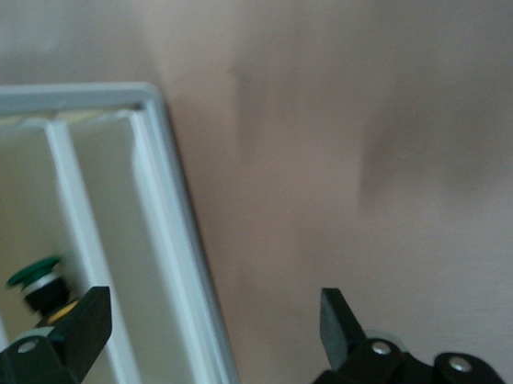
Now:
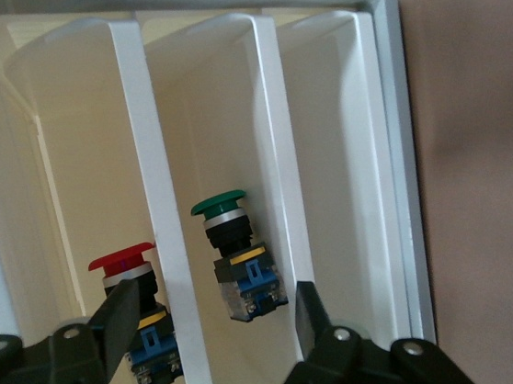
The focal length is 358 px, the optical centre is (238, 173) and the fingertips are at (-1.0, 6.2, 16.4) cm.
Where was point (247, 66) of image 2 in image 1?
[48, 157]
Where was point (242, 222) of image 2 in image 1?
[57, 285]
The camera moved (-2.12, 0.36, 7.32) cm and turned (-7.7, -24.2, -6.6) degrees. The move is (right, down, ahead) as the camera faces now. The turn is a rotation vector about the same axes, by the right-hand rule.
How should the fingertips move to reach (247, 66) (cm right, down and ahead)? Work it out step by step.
Match in image 1: (48, 157)
Lens distortion: small
With the camera's turn undone = (48, 157) rotated by (7.7, 24.2, 6.6) degrees = (218, 101)
Parallax in y = 101 − 66 = 35 px
Pixels from centre = 101 − 173 = -72 px
Depth = (focal length × move down − pixels from centre × move ahead) ÷ parallax = (358 × 0.36 − (-72) × 7.32) ÷ 35 = (128.88 − (-527.04)) ÷ 35 = 655.92 ÷ 35 = 18.7 cm
Right of the camera = (x − centre x) × depth ÷ focal length = (247 − 238) × 18.7 ÷ 358 = 0.5 cm
Down from the camera = (y − centre y) × depth ÷ focal length = (66 − 173) × 18.7 ÷ 358 = -5.6 cm
Offset = (right, down, depth) − fingertips = (0.5, -5.6, 18.7) − (-1.0, 6.2, 16.4) = (1.5, -11.8, 2.3) cm
Would the fingertips close on that exact spot? no
